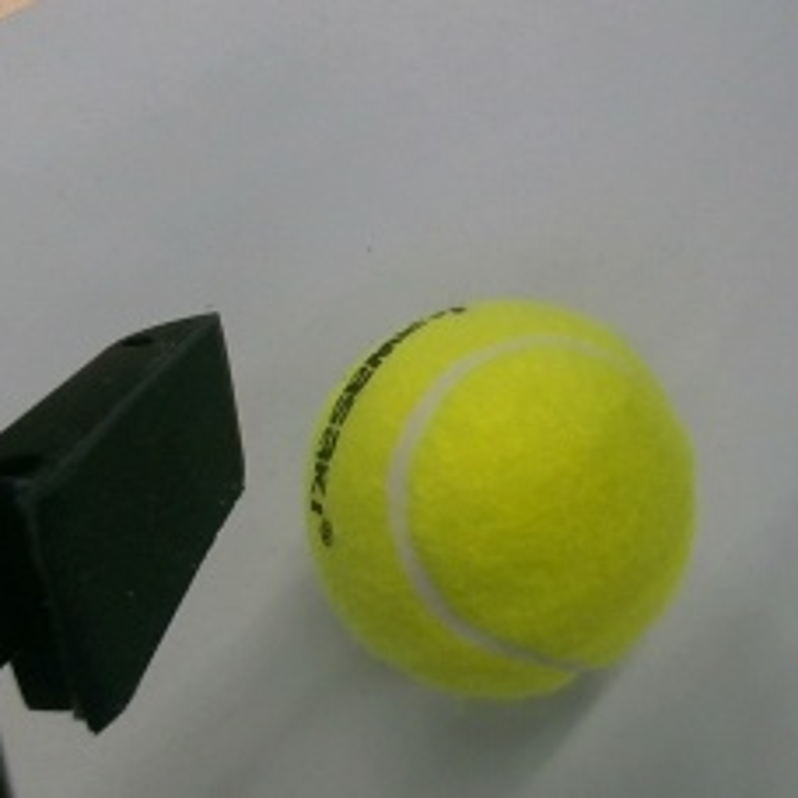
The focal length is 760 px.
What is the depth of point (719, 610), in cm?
16.5
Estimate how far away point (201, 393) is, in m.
0.088
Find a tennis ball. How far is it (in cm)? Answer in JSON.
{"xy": [505, 502], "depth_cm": 10.2}
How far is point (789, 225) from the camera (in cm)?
20.2
